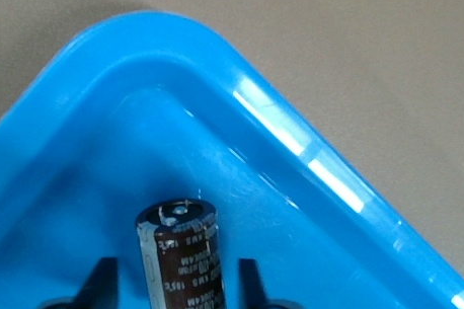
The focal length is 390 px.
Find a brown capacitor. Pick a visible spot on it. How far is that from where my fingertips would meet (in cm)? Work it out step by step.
Where the fingertips would meet: at (177, 292), depth ≈ 16.4 cm
Brown capacitor: at (187, 265), depth ≈ 13.6 cm
Forward = object depth - fingertip depth = 13.6 - 16.4 = -2.8 cm
Right of the fingertips ≈ 0.6 cm
Down from the fingertips ≈ -2.0 cm
Straight-line distance = √(forward² + right² + down²) = √((-2.8)² + 0.6² + (-2.0)²) = 3.5 cm
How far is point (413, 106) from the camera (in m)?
0.17
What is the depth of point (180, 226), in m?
0.14
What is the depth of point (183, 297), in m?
0.14
